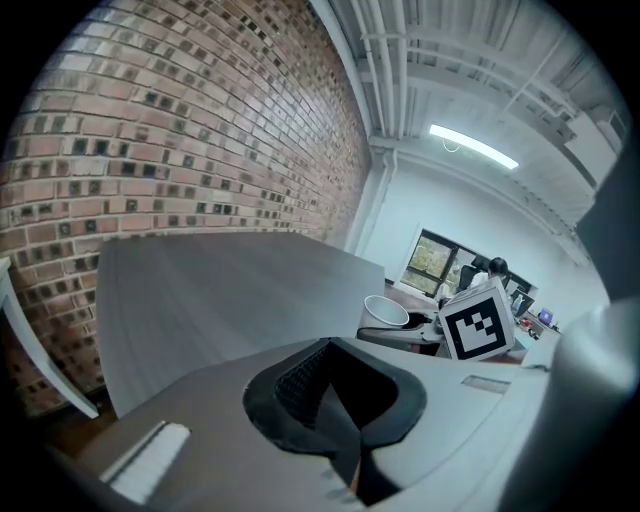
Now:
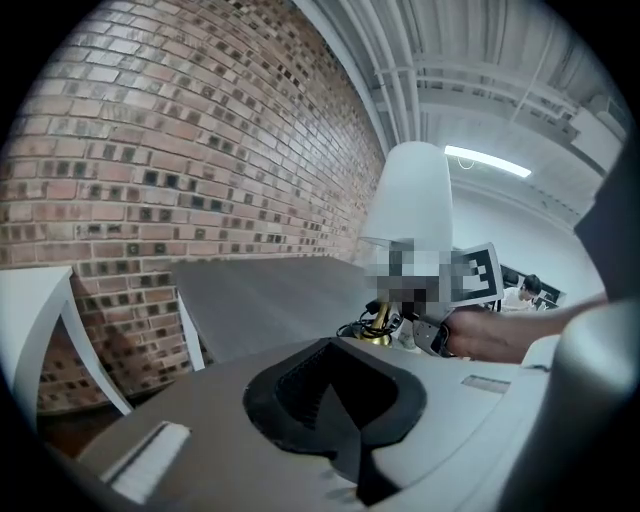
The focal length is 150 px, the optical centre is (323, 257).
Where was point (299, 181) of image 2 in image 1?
[255, 142]
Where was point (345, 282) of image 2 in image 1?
[302, 260]
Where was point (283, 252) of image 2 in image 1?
[235, 226]
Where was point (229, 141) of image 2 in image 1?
[169, 96]
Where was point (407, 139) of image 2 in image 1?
[391, 113]
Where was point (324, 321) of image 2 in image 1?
[249, 311]
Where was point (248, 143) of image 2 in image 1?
[192, 98]
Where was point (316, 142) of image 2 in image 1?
[281, 100]
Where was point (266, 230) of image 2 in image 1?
[212, 199]
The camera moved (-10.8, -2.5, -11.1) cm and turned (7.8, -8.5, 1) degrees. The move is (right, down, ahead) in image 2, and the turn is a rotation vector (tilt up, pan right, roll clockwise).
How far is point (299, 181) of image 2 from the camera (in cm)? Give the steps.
Same point in image 1: (255, 142)
Lens distortion: too large to triangulate
Depth by eye ~ 84.9 cm
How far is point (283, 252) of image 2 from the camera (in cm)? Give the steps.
Same point in image 1: (235, 226)
Lens distortion: too large to triangulate
Depth by eye ~ 93.4 cm
